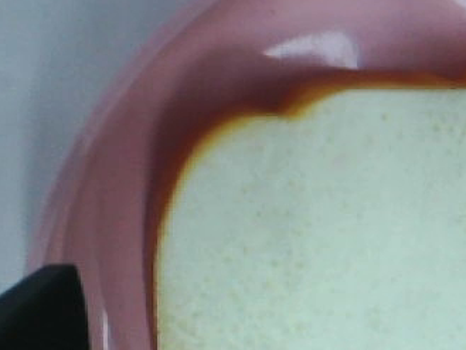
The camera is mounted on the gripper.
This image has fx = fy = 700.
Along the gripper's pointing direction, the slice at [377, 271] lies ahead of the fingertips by 5.7 centimeters.
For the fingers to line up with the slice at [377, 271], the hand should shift 1.3 centimeters to the right.
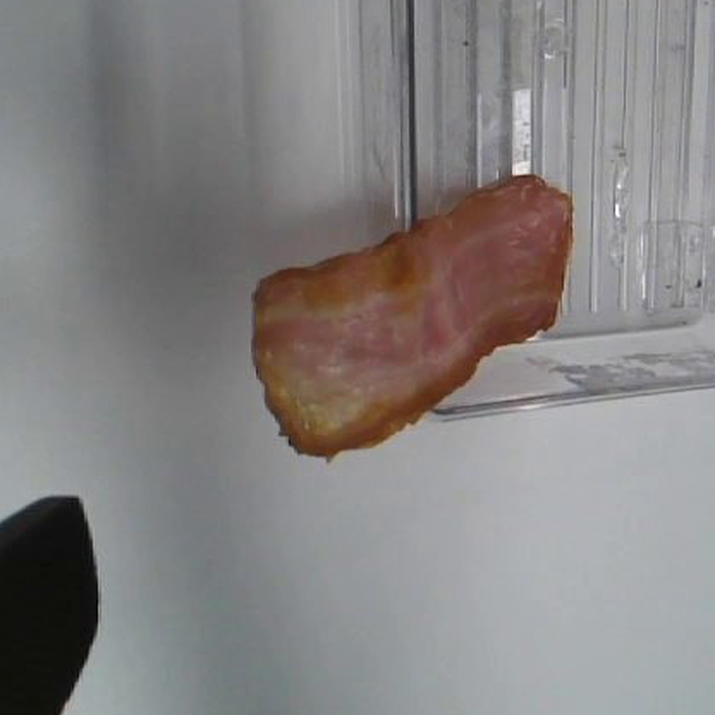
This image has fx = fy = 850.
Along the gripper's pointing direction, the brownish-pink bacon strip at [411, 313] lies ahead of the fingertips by 8.0 centimeters.
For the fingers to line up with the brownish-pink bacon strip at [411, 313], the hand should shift 0.4 centimeters to the left.
